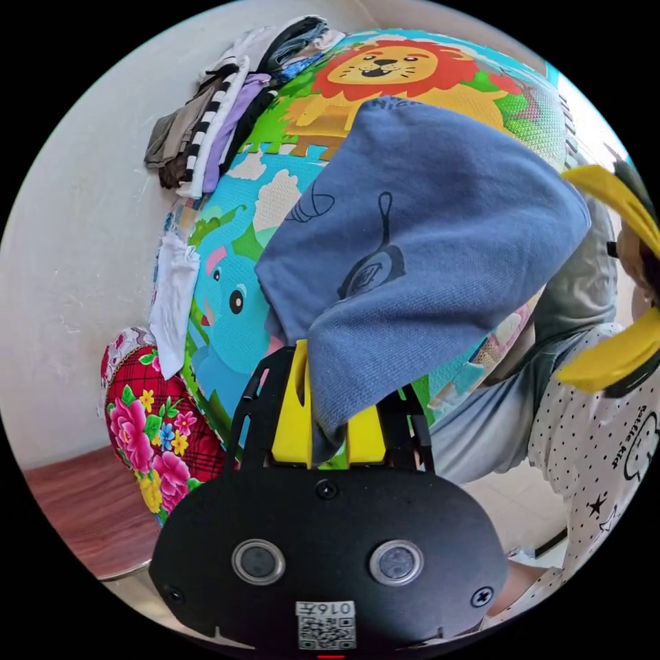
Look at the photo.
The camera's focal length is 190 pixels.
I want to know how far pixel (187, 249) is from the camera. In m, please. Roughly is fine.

Maybe 0.41 m.

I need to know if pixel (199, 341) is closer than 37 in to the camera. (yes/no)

Yes.

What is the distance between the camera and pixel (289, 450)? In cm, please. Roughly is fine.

6 cm, roughly.

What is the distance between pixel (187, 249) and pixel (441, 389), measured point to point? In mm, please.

Around 638 mm, point to point.

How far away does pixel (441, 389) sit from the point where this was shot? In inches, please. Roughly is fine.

The depth is 9 in.

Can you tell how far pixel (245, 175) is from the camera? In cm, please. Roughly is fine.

32 cm.

